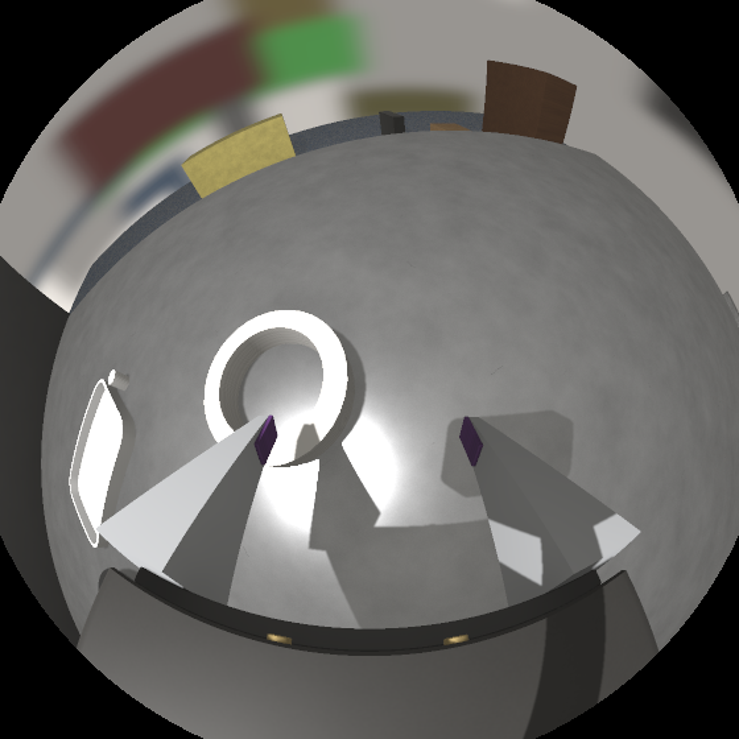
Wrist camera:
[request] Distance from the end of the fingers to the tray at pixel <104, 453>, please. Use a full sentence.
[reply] The separation between the fingertips and the tray at pixel <104, 453> measures 12.7in.
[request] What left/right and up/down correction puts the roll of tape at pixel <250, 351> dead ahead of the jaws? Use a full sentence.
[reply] Centering the claw on the roll of tape at pixel <250, 351> means moving it 3.5in to the left and 0.3in up.
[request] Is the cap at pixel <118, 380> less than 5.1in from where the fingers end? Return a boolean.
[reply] False
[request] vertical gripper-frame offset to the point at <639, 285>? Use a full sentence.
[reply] In the eye-in-hand camera, the up/down gap between the gripper's aim and the point at <639, 285> is 3.6in up.
